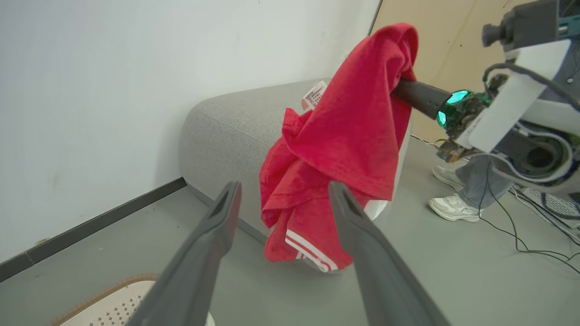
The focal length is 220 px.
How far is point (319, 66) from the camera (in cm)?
122.5
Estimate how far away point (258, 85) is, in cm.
86.4
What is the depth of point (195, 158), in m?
0.596
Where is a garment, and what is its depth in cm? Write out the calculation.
Location: (339, 143)
Opposite edges: (282, 129), (398, 155)
Span in the image = √((398 − 282)² + (155 − 129)²) = 119 px
Physical span ≈ 10.8 cm
Depth = focal length × physical span / span in the image = 220 × 10.8 / 119 = 20.0 cm
